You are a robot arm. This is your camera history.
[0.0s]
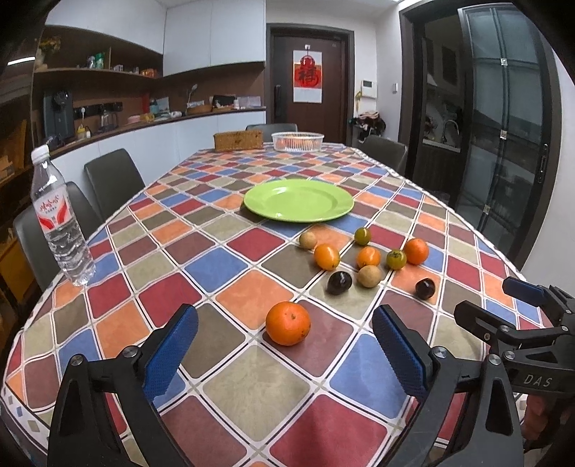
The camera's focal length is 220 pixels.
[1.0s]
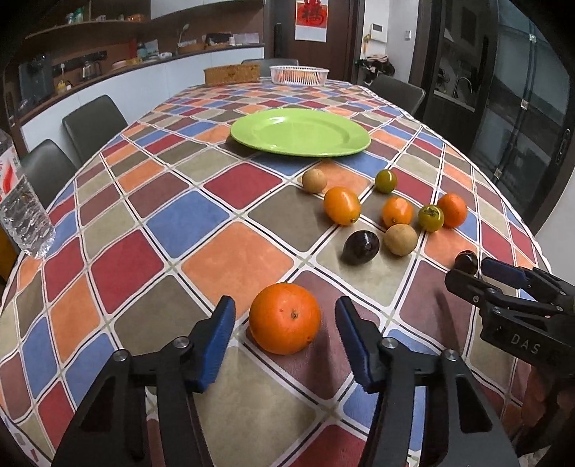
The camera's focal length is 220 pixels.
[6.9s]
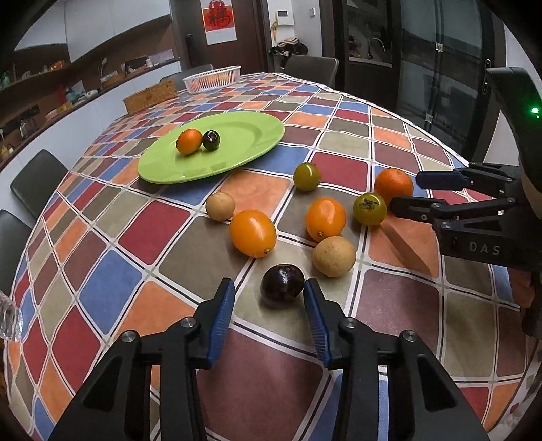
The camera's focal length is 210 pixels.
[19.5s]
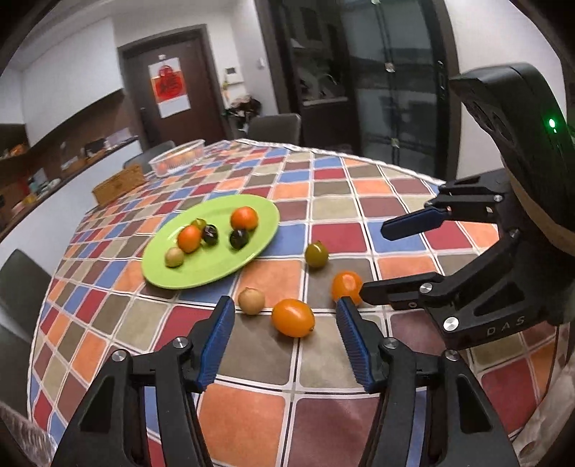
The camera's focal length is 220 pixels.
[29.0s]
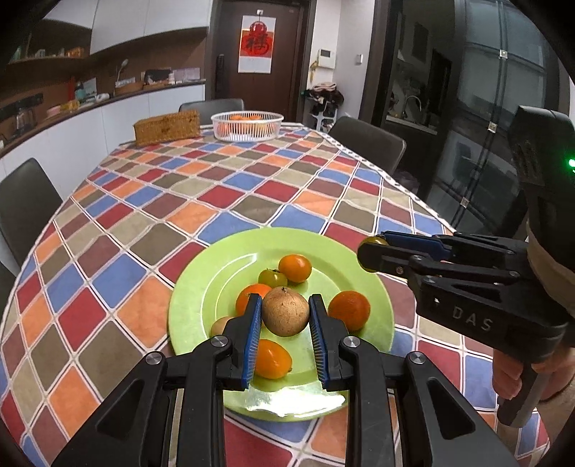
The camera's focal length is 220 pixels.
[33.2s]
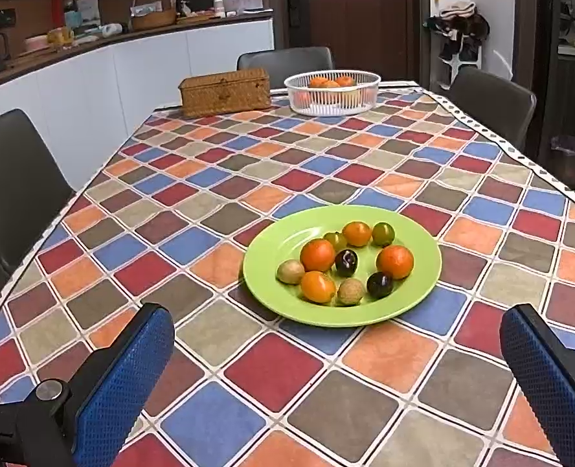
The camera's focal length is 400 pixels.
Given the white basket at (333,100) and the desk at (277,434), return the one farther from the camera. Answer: The white basket.
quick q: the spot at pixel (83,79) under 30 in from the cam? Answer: No.
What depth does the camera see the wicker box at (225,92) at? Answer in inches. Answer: 41.2 in.
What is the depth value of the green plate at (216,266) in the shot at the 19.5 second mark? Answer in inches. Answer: 10.2 in.
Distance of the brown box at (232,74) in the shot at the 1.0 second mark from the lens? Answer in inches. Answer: 29.6 in.
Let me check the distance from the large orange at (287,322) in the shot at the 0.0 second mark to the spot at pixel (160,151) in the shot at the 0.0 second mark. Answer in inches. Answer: 73.5 in.
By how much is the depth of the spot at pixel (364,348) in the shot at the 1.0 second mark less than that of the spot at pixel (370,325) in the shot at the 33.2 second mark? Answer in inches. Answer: 11.7 in.
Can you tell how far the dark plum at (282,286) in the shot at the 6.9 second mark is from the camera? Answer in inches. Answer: 4.6 in.
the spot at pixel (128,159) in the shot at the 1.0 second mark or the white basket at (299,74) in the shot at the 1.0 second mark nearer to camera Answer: The spot at pixel (128,159) in the shot at the 1.0 second mark.
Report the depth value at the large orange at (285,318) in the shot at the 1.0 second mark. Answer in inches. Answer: 4.2 in.
